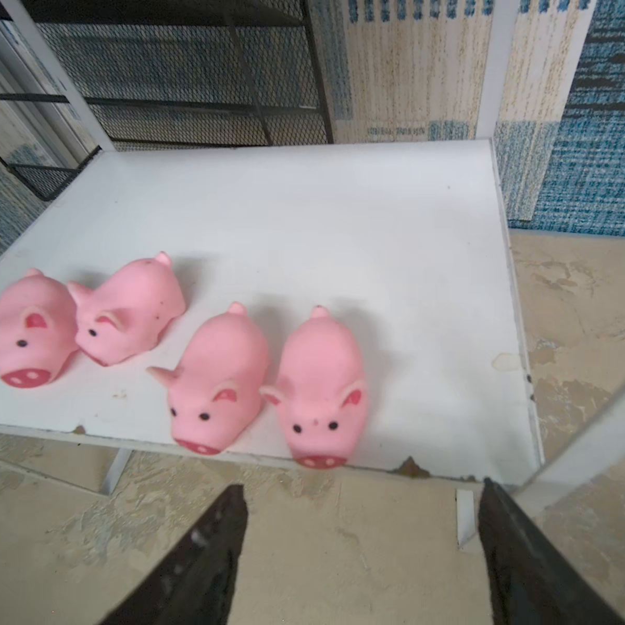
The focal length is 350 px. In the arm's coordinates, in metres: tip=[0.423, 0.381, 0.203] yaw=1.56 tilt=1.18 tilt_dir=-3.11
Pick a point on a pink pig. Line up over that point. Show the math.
Pink pig: pixel (26, 337)
Where the gripper would land: (392, 582)
Error right in the picture ≈ -0.134 m
Error up in the picture ≈ 0.062 m
Picture right, in the arm's axes = (cos(yaw), sin(yaw)) = (cos(1.56), sin(1.56)) = (0.011, 1.000)
Picture up, in the arm's axes = (-sin(yaw), cos(yaw)) = (-1.000, 0.011)
Move = error right × picture right + error up × picture up = -0.134 × (0.011, 1.000) + 0.062 × (-1.000, 0.011) = (-0.063, -0.133) m
New position = tip + move = (0.423, 0.381) + (-0.063, -0.133) = (0.360, 0.248) m
Length of the move = √((-0.063)² + (-0.133)²) = 0.147 m
Lined up before moving (within 0.02 m)? 0.147 ≥ 0.02, so no
